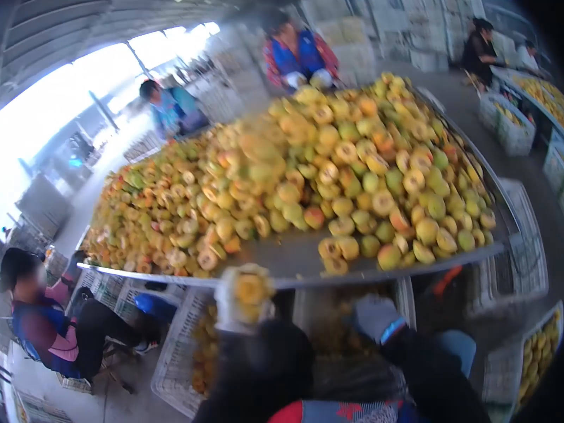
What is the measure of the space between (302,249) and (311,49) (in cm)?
121.9

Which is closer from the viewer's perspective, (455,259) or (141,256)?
(455,259)

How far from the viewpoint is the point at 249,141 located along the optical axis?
630 mm

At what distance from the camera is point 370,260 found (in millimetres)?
494

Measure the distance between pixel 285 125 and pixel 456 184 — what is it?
56.0 cm

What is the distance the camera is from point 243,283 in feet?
1.311

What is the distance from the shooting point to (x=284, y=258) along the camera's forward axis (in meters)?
0.633

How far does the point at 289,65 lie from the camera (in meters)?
1.140

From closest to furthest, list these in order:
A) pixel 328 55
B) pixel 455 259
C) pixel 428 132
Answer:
pixel 455 259 < pixel 428 132 < pixel 328 55

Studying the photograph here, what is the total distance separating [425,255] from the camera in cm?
39.6

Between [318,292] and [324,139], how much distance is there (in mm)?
574

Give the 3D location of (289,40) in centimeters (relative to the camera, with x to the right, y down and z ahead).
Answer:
(7.9, -104.6, 102.0)

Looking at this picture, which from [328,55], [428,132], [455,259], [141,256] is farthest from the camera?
[328,55]

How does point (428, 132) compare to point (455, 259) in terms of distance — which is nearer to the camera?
point (455, 259)

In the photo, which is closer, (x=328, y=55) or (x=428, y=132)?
(x=428, y=132)

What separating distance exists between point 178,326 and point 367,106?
1.037 m

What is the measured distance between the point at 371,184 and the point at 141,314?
1.239 meters

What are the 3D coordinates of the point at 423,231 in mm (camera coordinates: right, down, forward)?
(354, 48, 452)

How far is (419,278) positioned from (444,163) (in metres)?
0.409

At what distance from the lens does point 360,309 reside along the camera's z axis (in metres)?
0.371

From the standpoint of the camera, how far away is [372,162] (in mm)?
531

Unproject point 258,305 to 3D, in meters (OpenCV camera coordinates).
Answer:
(-0.045, 0.190, 0.405)

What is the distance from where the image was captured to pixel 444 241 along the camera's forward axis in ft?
1.280
